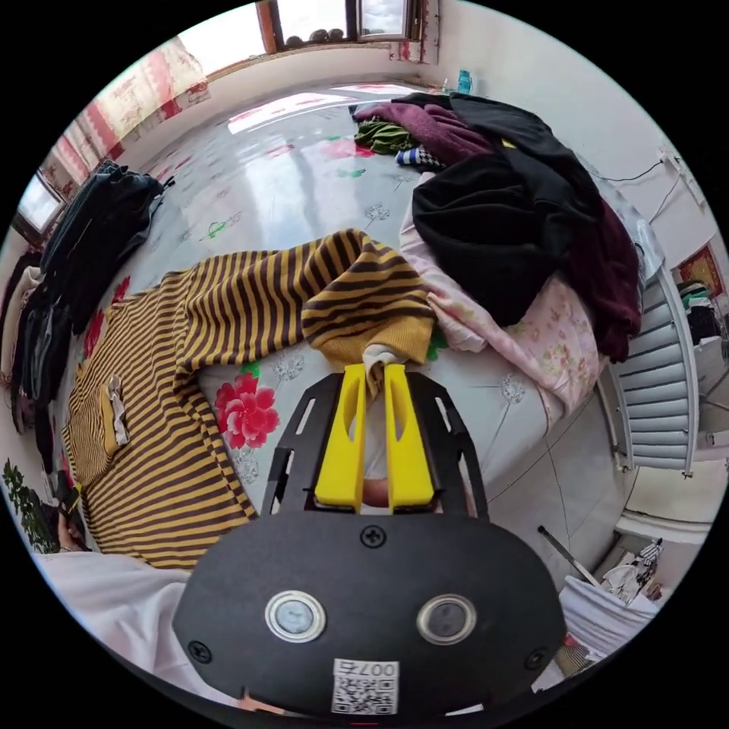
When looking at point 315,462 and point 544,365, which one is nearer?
point 315,462

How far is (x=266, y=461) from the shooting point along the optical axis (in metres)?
0.199

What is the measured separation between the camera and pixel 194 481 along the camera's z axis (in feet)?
0.614

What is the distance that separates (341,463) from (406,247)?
246 millimetres

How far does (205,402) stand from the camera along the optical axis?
0.210 meters

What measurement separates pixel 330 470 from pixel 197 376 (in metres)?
0.251

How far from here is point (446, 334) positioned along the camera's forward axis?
0.711 feet

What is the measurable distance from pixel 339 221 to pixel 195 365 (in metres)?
0.266

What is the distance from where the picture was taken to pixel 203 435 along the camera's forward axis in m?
0.202

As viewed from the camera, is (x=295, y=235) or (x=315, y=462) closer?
(x=315, y=462)

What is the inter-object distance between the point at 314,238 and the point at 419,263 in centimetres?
14.4

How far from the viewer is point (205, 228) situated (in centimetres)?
26.9

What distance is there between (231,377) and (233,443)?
0.248ft

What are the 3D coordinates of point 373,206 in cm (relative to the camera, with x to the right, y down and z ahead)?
(1.0, -24.5, 26.2)

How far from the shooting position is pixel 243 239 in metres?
0.255

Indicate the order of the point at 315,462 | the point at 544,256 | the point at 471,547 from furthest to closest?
the point at 544,256 > the point at 315,462 > the point at 471,547

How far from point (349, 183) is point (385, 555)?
0.433 m

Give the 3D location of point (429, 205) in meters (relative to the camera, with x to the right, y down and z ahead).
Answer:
(0.085, -0.225, 0.230)

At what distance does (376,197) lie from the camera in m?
0.267

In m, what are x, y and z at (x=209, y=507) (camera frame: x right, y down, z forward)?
(-0.186, 0.160, 0.180)

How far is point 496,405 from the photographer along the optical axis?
0.686ft

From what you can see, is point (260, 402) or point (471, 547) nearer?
point (471, 547)

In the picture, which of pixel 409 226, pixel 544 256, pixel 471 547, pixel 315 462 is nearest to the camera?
pixel 471 547
